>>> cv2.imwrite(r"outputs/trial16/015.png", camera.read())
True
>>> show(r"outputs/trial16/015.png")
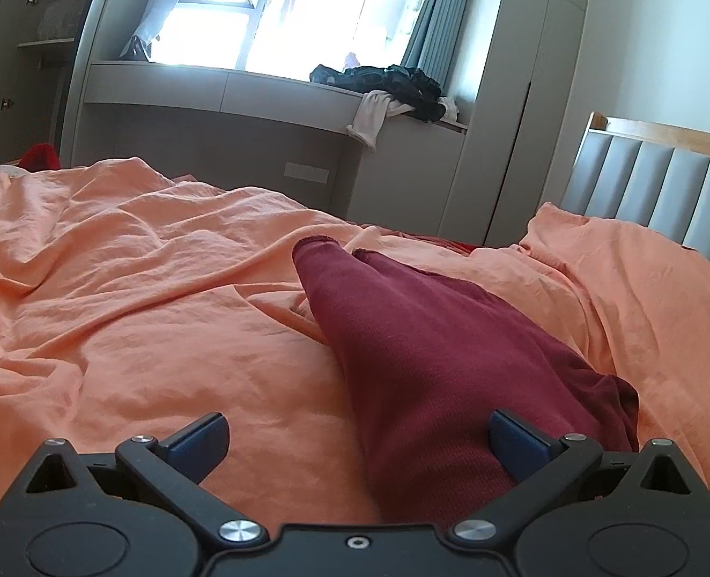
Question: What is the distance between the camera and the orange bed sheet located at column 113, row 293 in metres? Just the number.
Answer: 0.29

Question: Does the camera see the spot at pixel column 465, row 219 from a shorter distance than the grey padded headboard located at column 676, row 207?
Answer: nope

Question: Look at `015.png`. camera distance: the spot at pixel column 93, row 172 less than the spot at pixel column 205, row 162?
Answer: yep

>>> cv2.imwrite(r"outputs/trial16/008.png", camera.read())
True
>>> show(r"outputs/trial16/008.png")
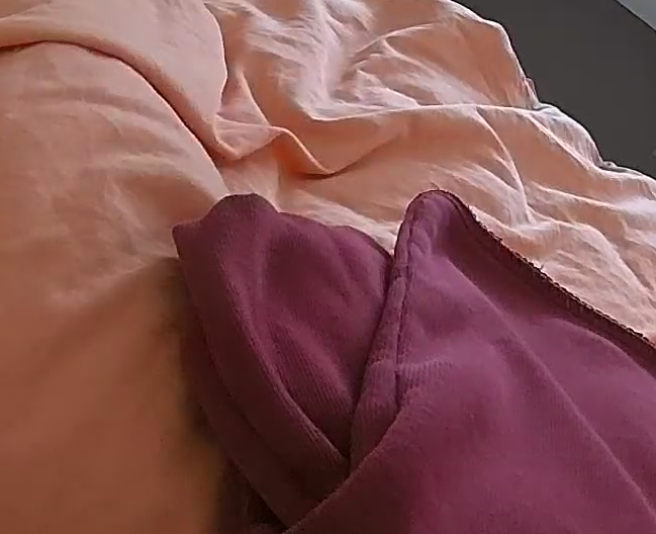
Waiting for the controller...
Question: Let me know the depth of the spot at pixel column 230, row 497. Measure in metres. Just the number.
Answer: 0.16

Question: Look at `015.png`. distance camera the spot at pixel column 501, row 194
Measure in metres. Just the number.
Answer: 1.90

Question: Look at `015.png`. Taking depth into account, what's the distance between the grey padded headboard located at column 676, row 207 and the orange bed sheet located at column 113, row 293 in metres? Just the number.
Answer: 1.35

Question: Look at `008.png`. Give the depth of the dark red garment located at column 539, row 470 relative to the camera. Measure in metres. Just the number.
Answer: 0.17

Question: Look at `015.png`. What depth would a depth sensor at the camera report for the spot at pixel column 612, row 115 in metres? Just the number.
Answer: 1.46

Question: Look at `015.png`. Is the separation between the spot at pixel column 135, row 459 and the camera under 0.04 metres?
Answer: nope

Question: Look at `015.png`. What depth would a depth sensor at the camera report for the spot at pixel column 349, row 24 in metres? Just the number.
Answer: 2.15

